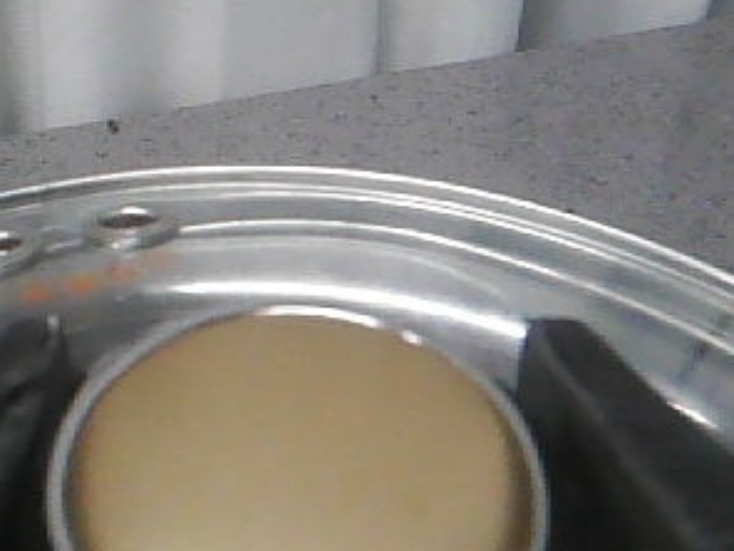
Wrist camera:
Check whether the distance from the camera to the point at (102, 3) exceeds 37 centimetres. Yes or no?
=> Yes.
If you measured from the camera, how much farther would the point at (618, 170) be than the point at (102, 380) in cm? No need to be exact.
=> 40 centimetres.
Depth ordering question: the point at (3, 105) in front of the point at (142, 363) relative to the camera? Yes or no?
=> No.
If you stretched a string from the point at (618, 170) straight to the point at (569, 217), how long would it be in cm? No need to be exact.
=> 30 centimetres.
